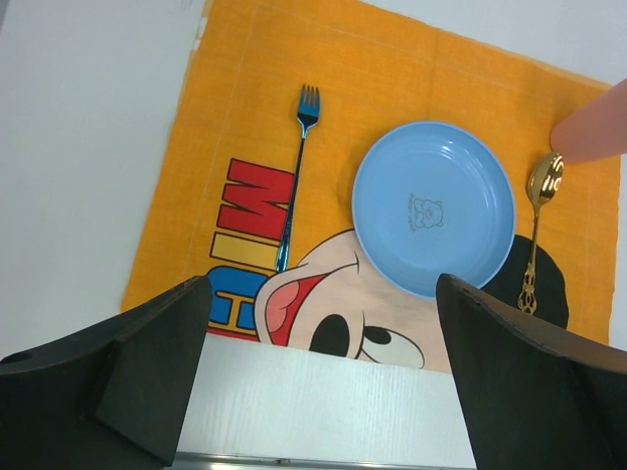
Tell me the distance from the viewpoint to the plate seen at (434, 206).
Around 45.5 cm.

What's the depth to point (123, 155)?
I'd say 39.6 cm.

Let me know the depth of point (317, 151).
The depth is 43.6 cm.

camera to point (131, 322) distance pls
Close to 9.9 cm.

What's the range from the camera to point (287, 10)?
Close to 45.3 cm.

